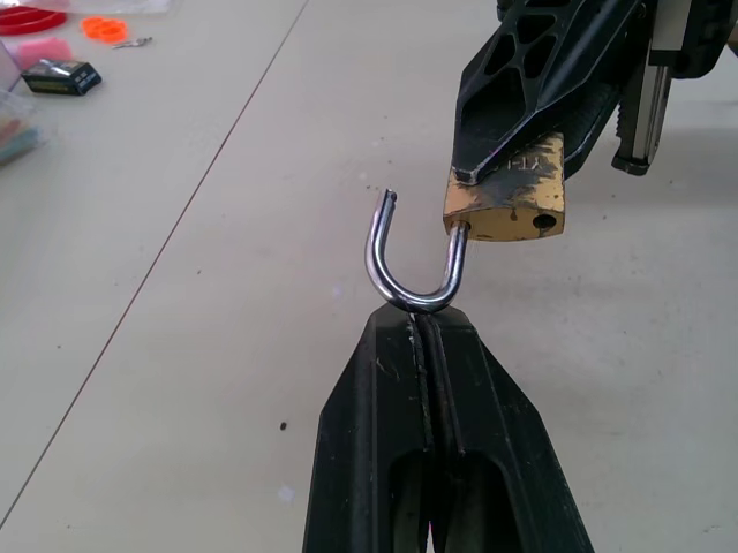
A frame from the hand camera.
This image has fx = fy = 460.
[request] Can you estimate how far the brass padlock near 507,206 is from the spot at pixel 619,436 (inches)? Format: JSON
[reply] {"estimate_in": 5.2}
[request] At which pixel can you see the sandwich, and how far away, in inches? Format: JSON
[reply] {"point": null, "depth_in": null}
